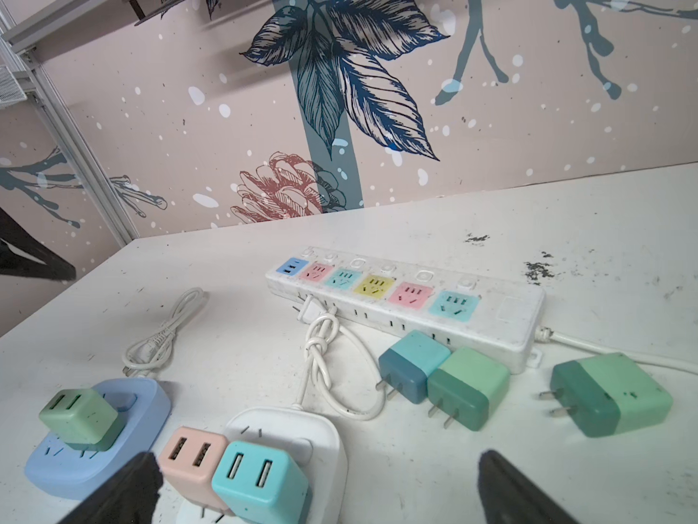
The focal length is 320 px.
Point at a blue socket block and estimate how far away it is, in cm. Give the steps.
Position in the image: (409, 362)
Opposite edges: (396, 388), (427, 336)
Span in the image = sqrt((427 - 396)^2 + (388 - 336)^2) = 61 px
Actual span ≈ 5.0 cm
Distance from the camera = focal length * actual span / span in the image = 320 * 5.0 / 61 = 26.2 cm
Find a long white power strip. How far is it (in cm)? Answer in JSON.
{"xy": [476, 312], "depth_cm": 27.5}
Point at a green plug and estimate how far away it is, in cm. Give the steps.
Position in the image: (78, 413)
Opposite edges: (56, 394), (111, 445)
Span in the image = sqrt((111 - 56)^2 + (445 - 394)^2) = 75 px
Actual span ≈ 5.9 cm
Distance from the camera = focal length * actual span / span in the image = 320 * 5.9 / 75 = 25.2 cm
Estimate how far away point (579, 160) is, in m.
0.491
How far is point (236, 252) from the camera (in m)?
0.582
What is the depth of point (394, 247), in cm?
45.4
